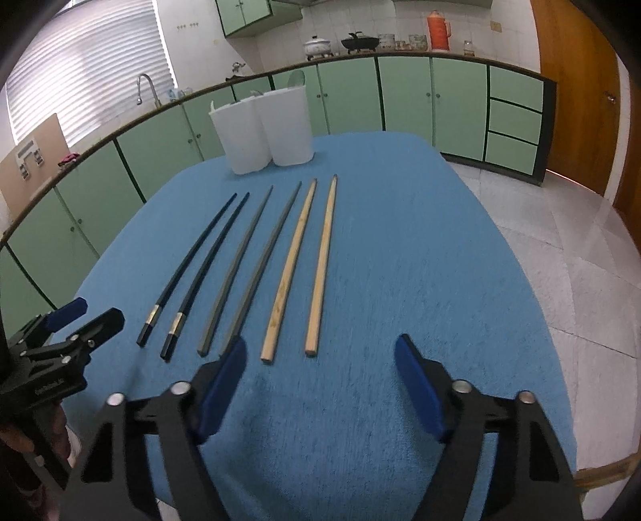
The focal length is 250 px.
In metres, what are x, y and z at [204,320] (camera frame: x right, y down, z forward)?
(-0.092, 0.038, 0.177)

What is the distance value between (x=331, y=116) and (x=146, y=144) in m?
1.384

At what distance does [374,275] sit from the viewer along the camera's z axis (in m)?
0.179

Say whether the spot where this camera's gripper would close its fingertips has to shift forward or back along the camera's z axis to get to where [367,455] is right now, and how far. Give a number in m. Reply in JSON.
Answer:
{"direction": "back", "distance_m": 0.033}

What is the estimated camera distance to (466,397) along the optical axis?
0.064 meters

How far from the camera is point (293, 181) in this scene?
320 mm

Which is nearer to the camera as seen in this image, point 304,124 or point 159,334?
point 159,334

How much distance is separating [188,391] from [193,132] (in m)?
1.749

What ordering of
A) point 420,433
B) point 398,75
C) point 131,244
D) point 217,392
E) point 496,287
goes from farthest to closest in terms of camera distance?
point 398,75
point 131,244
point 496,287
point 420,433
point 217,392

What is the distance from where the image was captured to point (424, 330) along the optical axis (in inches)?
5.54

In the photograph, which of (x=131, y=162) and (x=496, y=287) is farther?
(x=131, y=162)

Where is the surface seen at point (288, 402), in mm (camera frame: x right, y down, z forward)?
(-18, 73, 124)

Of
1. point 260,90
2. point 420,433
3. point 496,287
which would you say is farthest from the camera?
point 260,90

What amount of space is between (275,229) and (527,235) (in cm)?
122.1

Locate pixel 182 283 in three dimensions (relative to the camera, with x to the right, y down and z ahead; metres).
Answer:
(-0.135, 0.010, 0.214)

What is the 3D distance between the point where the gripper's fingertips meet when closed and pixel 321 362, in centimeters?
1.9

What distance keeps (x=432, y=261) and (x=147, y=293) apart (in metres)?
0.276

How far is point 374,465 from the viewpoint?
9.2cm

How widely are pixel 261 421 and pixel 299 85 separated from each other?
42.7 centimetres

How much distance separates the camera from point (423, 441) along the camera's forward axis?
0.095 m

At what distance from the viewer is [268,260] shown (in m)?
0.213

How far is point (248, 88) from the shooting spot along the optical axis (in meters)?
1.500

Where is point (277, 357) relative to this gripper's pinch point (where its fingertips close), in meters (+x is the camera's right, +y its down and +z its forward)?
(-0.028, 0.016, 0.017)

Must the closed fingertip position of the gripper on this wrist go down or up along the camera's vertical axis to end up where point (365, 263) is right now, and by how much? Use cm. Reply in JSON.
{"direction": "up", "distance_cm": 4.4}

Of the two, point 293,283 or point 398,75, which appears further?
point 398,75

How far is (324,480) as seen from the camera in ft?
0.294

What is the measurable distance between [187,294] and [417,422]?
0.199 metres
